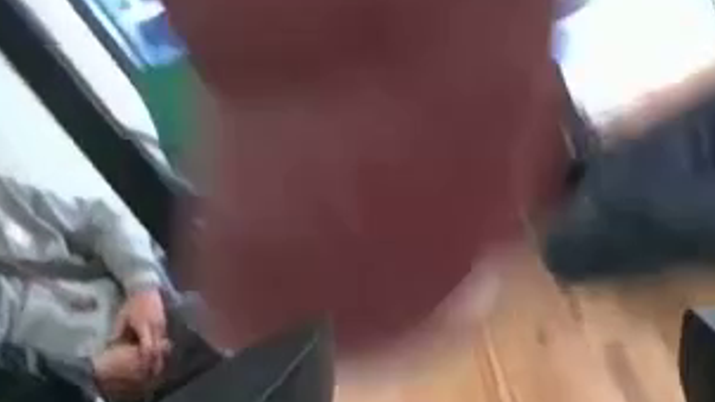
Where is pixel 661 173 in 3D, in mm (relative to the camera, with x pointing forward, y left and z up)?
(610, -252, 22)

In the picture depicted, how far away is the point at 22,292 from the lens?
5.429ft

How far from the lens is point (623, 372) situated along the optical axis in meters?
0.568

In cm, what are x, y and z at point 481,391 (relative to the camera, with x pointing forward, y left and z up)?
(64.6, -10.8, -16.2)

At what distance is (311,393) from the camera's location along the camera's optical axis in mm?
92

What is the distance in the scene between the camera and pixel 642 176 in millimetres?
620

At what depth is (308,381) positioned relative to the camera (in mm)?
90

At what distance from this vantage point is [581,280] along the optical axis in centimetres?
68.6

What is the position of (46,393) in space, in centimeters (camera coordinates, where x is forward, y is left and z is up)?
(91.9, 35.1, -22.1)

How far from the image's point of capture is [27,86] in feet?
2.447

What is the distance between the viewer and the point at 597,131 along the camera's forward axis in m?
0.807

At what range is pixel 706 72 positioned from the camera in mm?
852

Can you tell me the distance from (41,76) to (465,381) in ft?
1.564
